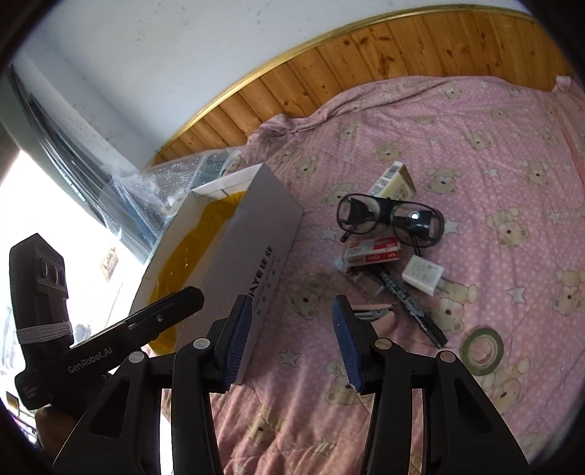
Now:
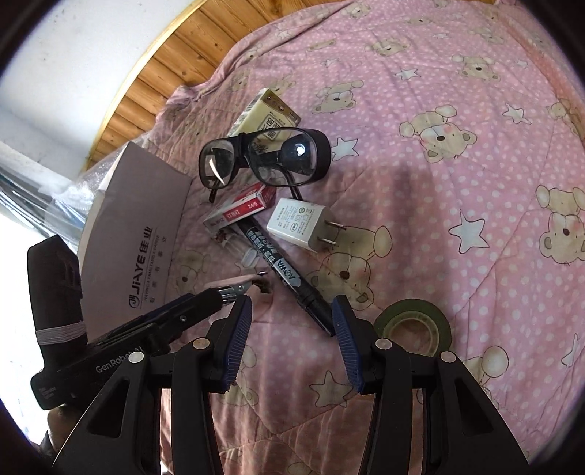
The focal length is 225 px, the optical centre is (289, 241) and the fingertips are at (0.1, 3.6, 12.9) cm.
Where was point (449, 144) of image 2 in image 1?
[513, 237]
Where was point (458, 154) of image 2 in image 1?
[517, 244]
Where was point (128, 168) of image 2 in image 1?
[261, 188]
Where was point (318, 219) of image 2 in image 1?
[440, 275]
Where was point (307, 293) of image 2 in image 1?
[428, 321]
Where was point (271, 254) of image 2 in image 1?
[403, 292]
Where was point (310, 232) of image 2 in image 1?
[435, 282]
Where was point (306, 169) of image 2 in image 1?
[427, 237]
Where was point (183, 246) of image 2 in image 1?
[302, 271]
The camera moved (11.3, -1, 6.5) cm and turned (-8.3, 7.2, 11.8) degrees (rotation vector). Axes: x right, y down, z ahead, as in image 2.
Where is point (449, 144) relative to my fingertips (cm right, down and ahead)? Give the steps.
In image 1: (513, 237)
Lens distortion: too large to triangulate
Estimated depth ~ 12.6 cm
Right of the camera ~ 12.1 cm
Down from the camera ~ -7.4 cm
Offset = (right, down, depth) - fingertips = (12.1, -7.4, 12.6) - (0.1, 3.6, 12.9) = (12.0, -11.0, -0.3) cm
Would the fingertips close on that exact spot? no
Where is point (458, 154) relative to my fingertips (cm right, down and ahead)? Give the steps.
In image 1: (517, 244)
Lens distortion: noticeable, but triangulation still works here
Without the rotation = (517, 244) rotated by (8.3, -7.2, -11.8) degrees = (463, 173)
Shift in y = 173 - 154 = 19 px
Pixels from centre = 173 - 241 = -68 px
Depth = (focal length * move down - pixels from centre * move ahead) / shift = (225 * (-1) - (-68) * 6.5) / 19 = (-225 - (-442)) / 19 = 217 / 19 = 11.4 cm
Right of the camera ~ 11.6 cm
Down from the camera ~ -6.0 cm
Offset = (right, down, depth) - fingertips = (11.6, -6.0, 11.4) - (0.1, 3.6, 12.9) = (11.5, -9.6, -1.5) cm
Would the fingertips close on that exact spot? no
